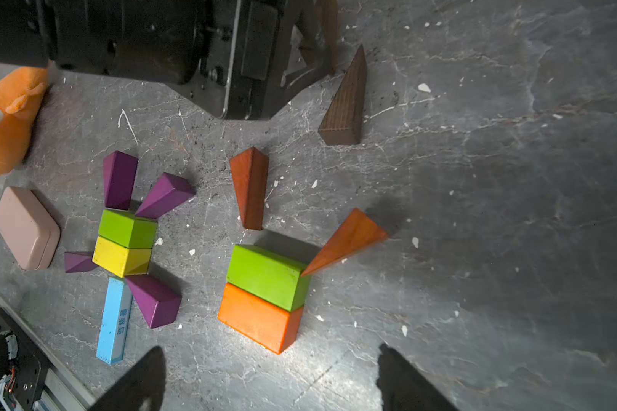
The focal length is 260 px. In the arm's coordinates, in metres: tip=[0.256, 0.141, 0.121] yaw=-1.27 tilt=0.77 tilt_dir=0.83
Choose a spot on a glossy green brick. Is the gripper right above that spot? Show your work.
Glossy green brick: pixel (263, 273)
Spot straight below the gripper: (343, 310)
Gap right in the picture ≈ -0.053 m
Gap up in the picture ≈ 0.026 m
Picture right, in the arm's axes = (cos(yaw), sin(yaw)) = (cos(-1.27), sin(-1.27)) = (0.296, -0.955)
Picture up, in the arm's axes = (-sin(yaw), cos(yaw)) = (0.955, 0.296)
Move = gap right × picture right + gap up × picture up = -0.053 × (0.296, -0.955) + 0.026 × (0.955, 0.296) = (0.009, 0.058) m
Target = tip + move = (0.256, 0.141) + (0.009, 0.058) = (0.265, 0.199) m
Distance to move = √(0.009² + 0.058²) = 0.059 m
Lined up (within 0.02 m)? 0.059 ≥ 0.02, so no
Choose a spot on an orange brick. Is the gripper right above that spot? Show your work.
Orange brick: pixel (270, 325)
Spot straight below the gripper: (343, 310)
Gap right in the picture ≈ -0.047 m
Gap up in the picture ≈ -0.009 m
Picture right, in the arm's axes = (cos(yaw), sin(yaw)) = (cos(-1.27), sin(-1.27)) = (0.296, -0.955)
Picture up, in the arm's axes = (-sin(yaw), cos(yaw)) = (0.955, 0.296)
Move = gap right × picture right + gap up × picture up = -0.047 × (0.296, -0.955) + (-0.009) × (0.955, 0.296) = (-0.023, 0.042) m
Target = tip + move = (0.256, 0.141) + (-0.023, 0.042) = (0.233, 0.183) m
Distance to move = √((-0.023)² + 0.042²) = 0.048 m
Lined up (within 0.02 m)? 0.048 ≥ 0.02, so no
